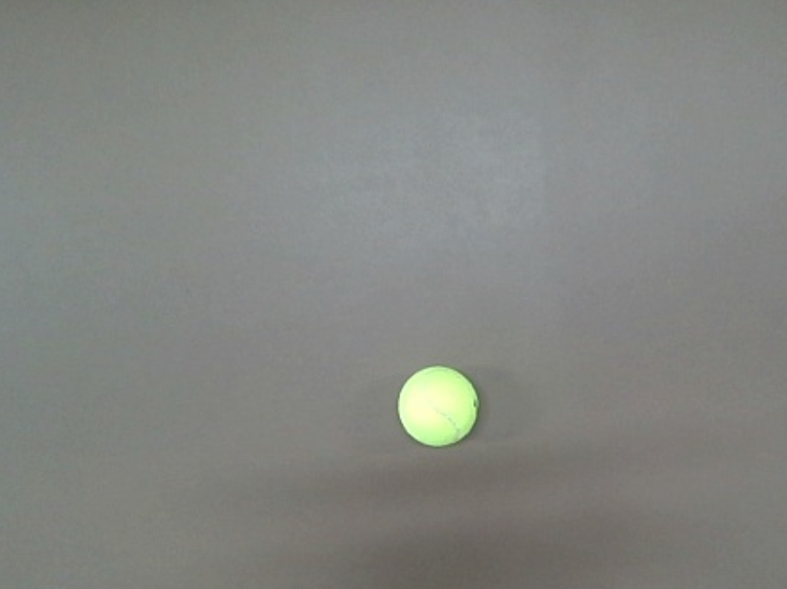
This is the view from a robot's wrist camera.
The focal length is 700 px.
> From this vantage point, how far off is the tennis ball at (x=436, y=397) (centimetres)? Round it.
~55 centimetres
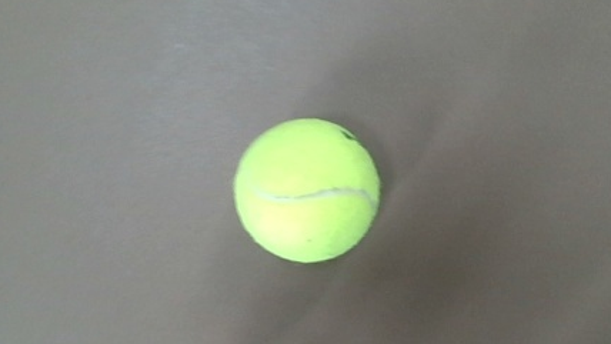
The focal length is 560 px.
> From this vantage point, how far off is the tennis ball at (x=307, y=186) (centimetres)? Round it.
~22 centimetres
